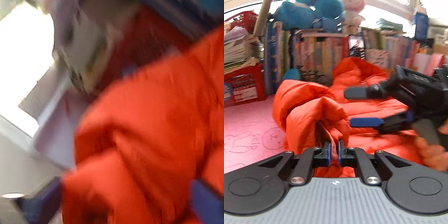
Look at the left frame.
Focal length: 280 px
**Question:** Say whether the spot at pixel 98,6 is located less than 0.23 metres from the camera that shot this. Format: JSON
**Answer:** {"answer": false}

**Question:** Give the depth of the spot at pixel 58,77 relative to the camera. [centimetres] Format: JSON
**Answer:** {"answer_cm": 80.6}

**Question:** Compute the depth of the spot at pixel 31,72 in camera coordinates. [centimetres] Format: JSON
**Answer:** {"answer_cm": 80.6}

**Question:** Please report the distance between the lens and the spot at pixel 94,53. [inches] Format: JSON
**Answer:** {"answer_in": 21.1}

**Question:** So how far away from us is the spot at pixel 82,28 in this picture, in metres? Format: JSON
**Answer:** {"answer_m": 0.525}

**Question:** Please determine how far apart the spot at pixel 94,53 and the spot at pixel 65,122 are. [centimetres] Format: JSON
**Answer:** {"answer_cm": 27.6}

